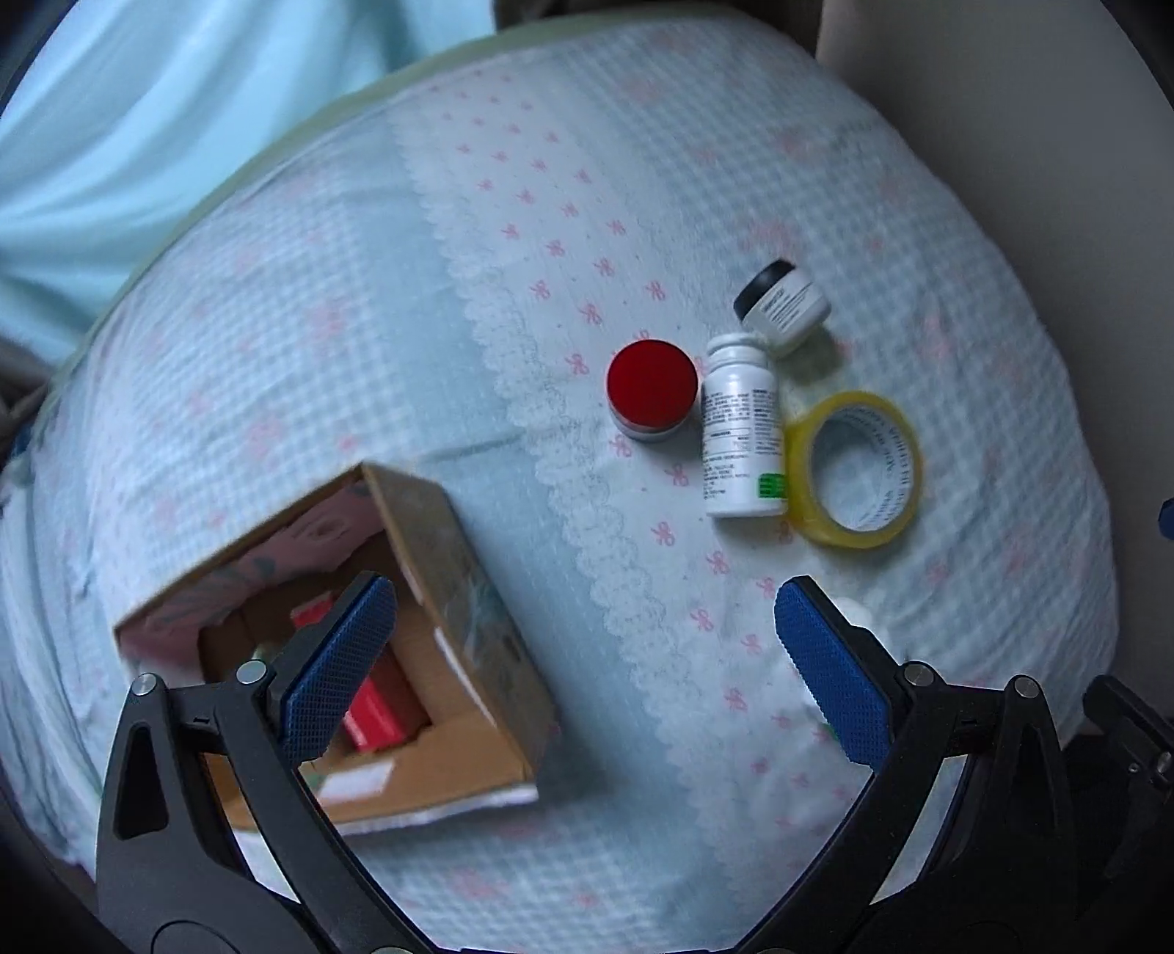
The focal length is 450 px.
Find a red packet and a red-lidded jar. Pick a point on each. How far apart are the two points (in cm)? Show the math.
Red packet: at (373, 715), depth ≈ 20.6 cm
Red-lidded jar: at (653, 384), depth ≈ 22.3 cm
Difference across the image ≈ 24.1 cm
Depth difference = 22.3 - 20.6 = 1.7 cm
Straight-line distance = √(difference across the image² + depth difference²) = √(24.1² + 1.7²) = 24.2 cm
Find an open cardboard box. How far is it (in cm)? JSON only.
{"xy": [469, 588], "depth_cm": 20.8}
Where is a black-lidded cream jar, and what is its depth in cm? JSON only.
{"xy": [783, 306], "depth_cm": 23.2}
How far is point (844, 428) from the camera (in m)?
0.250
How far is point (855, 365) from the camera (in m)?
0.257
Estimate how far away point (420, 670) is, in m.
0.233
